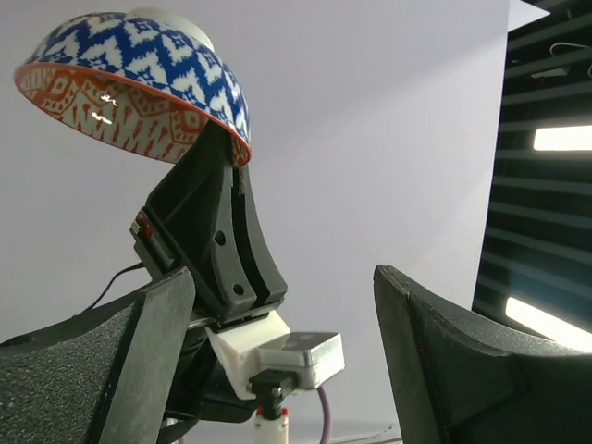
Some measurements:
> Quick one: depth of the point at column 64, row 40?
The camera is 14.5 cm from the point at column 64, row 40.
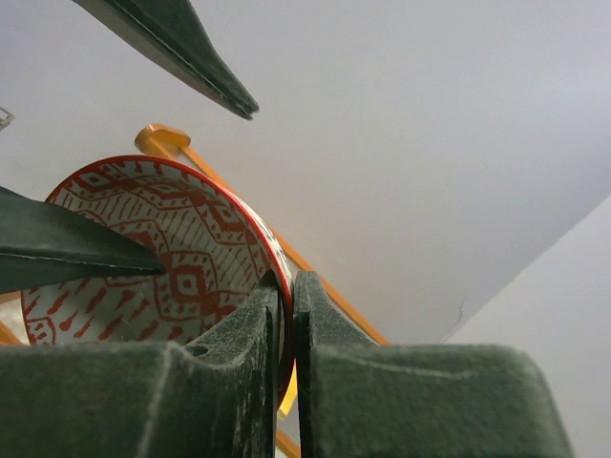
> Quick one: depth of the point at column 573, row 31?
The camera is 53.3 cm from the point at column 573, row 31.
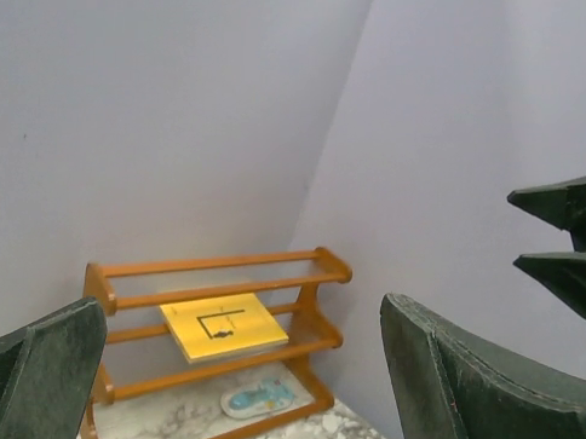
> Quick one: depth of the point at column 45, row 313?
The camera is 70.6 cm from the point at column 45, row 313.
